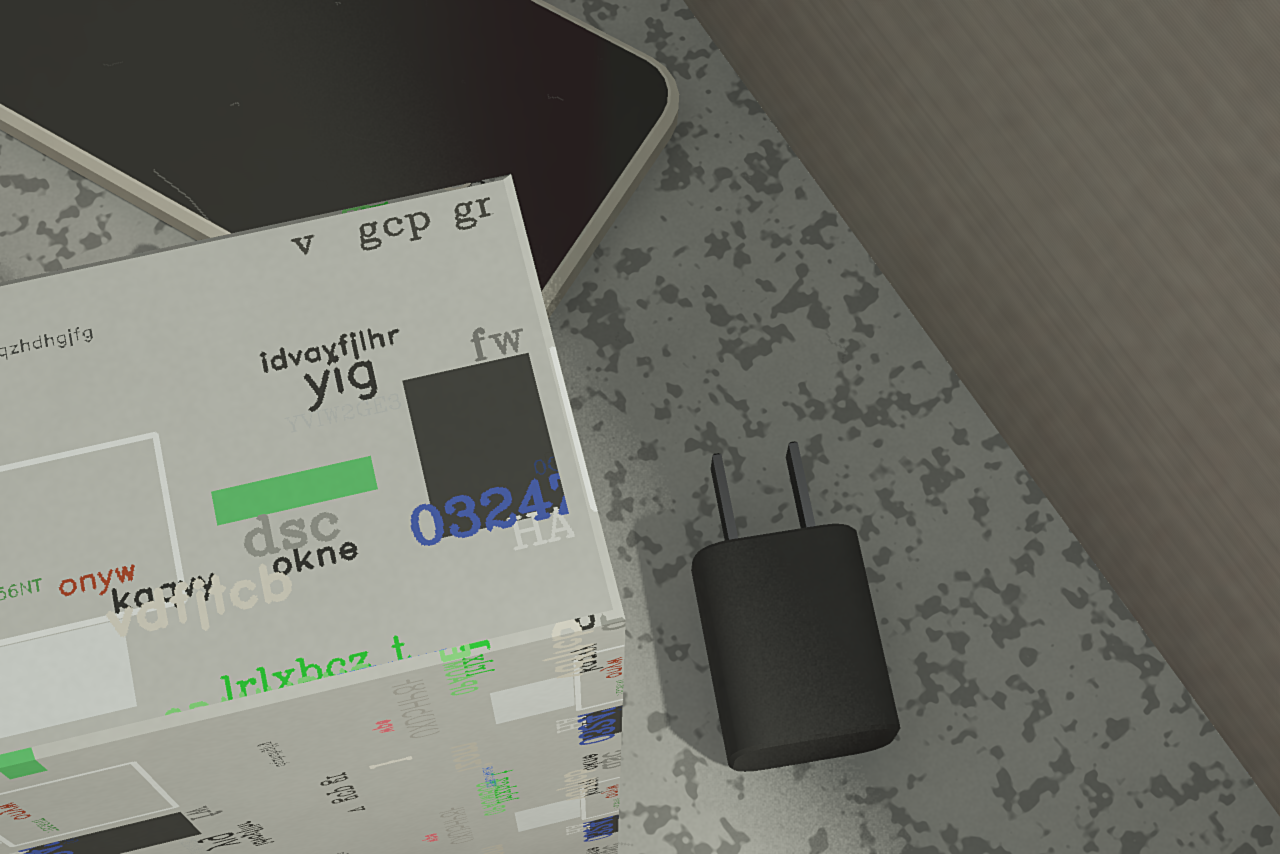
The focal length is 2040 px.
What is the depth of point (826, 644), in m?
0.315
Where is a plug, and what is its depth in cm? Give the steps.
Location: (792, 638)
Endpoints: (701, 620), (868, 588)
Apparent size = √((868 - 701)² + (620 - 588)²) = 170 px
Physical size ≈ 2.7 cm
Depth = focal length · physical size / apparent size = 2040 · 2.7 / 170 = 32.4 cm
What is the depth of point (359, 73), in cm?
36.3
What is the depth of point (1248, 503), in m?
0.280
